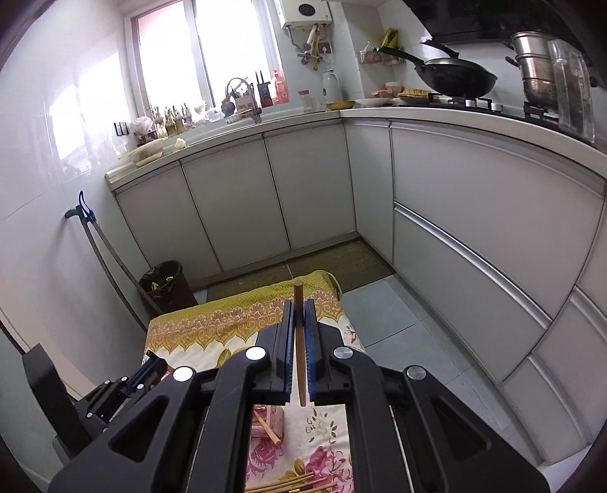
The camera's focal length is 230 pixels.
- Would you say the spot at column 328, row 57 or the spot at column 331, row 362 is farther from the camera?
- The spot at column 328, row 57.
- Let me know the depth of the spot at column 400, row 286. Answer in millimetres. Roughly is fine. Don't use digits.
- One thousand thirty-eight millimetres.
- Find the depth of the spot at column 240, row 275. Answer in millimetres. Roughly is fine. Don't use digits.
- One thousand three hundred thirty millimetres.
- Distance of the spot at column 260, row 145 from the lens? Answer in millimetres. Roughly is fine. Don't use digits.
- Nine hundred ninety-three millimetres.
